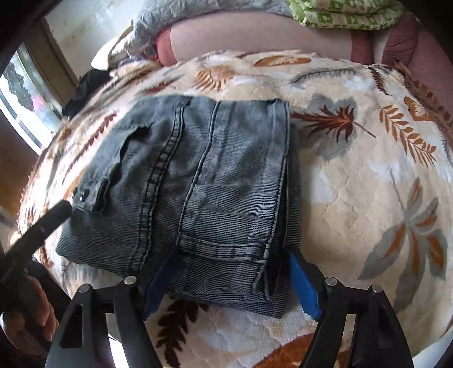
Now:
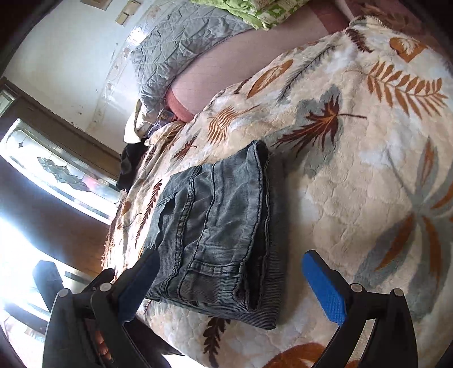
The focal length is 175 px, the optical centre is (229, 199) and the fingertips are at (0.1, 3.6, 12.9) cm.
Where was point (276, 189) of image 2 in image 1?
[296, 158]
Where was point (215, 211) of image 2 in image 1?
[213, 161]
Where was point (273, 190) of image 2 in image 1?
[294, 157]
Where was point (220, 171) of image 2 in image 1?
[229, 109]
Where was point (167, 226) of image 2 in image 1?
[134, 159]
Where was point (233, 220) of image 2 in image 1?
[241, 182]
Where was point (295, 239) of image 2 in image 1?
[307, 217]
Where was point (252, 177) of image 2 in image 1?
[276, 135]
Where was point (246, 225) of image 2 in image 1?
[263, 194]
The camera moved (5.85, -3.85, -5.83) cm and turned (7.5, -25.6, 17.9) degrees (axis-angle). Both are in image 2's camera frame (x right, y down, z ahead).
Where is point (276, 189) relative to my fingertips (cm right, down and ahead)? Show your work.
Same point in image 1: (296, 158)
Lens distortion: small
Without the rotation = (296, 158) rotated by (-7.5, 25.6, -17.9) degrees = (387, 134)
Parallax in x = 387 - 276 = 111 px
Pixels from centre = 387 - 229 = 158 px
Depth = (focal length * move right - pixels from centre * move ahead) / parallax = (175 * 5.85 - 158 * (-5.83)) / 111 = (1023.75 - (-921.14)) / 111 = 1944.89 / 111 = 17.5 cm
Right of the camera = (x - centre x) * depth / focal length = (276 - 229) * 17.5 / 175 = 4.7 cm
Down from the camera = (y - centre y) * depth / focal length = (189 - 199) * 17.5 / 175 = -1.0 cm
Offset = (right, down, depth) - fingertips = (4.7, -1.0, 17.5) - (0.1, 3.6, 12.9) = (4.6, -4.6, 4.6) cm
Would the fingertips close on that exact spot? no
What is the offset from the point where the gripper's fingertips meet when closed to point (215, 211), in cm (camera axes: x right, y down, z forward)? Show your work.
Same point in image 1: (213, 161)
Lens distortion: small
Without the rotation = (213, 161) rotated by (-7.5, 25.6, -17.9) degrees = (284, 178)
Parallax in x = 284 - 215 = 69 px
Pixels from centre = 284 - 229 = 55 px
Depth = (focal length * move right - pixels from centre * move ahead) / parallax = (175 * 5.85 - 55 * (-5.83)) / 69 = (1023.75 - (-320.65)) / 69 = 1344.4 / 69 = 19.5 cm
Right of the camera = (x - centre x) * depth / focal length = (215 - 229) * 19.5 / 175 = -1.6 cm
Down from the camera = (y - centre y) * depth / focal length = (211 - 199) * 19.5 / 175 = 1.3 cm
Offset = (right, down, depth) - fingertips = (-1.6, 1.3, 19.5) - (0.1, 3.6, 12.9) = (-1.7, -2.3, 6.6) cm
Would the fingertips close on that exact spot? no
